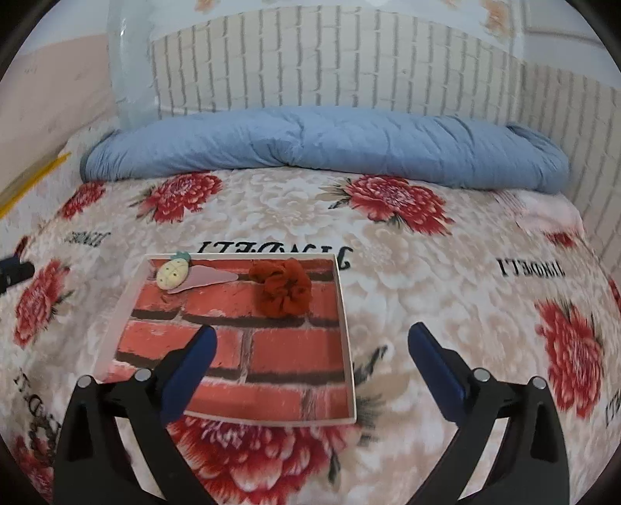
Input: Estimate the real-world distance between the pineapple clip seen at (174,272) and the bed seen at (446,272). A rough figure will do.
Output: 440 millimetres.
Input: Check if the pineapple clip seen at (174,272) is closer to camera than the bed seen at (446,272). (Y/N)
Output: Y.
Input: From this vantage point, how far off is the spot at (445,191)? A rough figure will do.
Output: 609 millimetres.
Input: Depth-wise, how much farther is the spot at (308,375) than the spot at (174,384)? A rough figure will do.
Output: 187 millimetres.
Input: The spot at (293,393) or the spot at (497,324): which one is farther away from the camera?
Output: The spot at (497,324).
